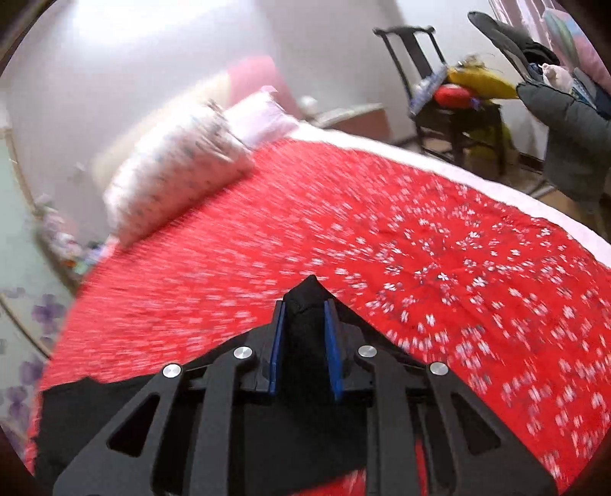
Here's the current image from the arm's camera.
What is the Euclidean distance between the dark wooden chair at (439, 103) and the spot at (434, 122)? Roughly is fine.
roughly 0.11 m

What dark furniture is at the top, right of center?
A dark wooden chair

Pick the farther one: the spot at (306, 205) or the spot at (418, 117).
the spot at (418, 117)

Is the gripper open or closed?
It is partly open, with black fabric between its fingers.

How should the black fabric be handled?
Grip a fold of it firmly and lift slowly so it doesn't snag or slip.

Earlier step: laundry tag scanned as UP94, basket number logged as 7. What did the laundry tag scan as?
The laundry tag scanned as UP94.

